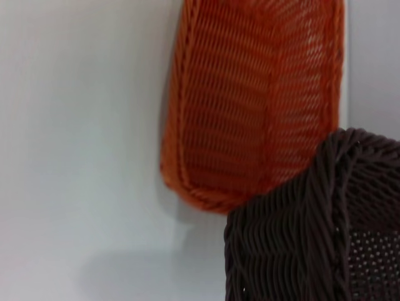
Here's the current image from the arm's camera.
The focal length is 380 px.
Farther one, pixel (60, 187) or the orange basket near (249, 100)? orange basket near (249, 100)
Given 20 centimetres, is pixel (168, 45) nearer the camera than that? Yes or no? No
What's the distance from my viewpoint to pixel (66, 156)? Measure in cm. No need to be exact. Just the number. 35
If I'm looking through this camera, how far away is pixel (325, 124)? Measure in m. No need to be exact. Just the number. 0.42
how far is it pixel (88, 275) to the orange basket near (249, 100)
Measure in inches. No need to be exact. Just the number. 10
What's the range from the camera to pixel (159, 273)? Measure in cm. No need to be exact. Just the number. 38
